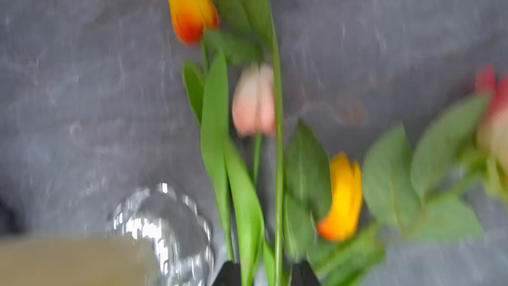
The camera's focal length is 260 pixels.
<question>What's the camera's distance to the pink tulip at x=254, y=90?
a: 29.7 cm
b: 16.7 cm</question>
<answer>b</answer>
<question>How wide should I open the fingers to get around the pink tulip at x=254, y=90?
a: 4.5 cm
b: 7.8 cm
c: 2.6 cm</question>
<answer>c</answer>
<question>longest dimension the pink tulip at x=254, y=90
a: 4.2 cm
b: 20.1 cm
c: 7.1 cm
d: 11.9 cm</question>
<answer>a</answer>
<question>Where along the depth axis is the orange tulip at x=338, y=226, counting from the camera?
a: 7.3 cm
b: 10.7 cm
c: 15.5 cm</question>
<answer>c</answer>
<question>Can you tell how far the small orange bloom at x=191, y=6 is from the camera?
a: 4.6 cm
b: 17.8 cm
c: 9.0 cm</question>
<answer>b</answer>
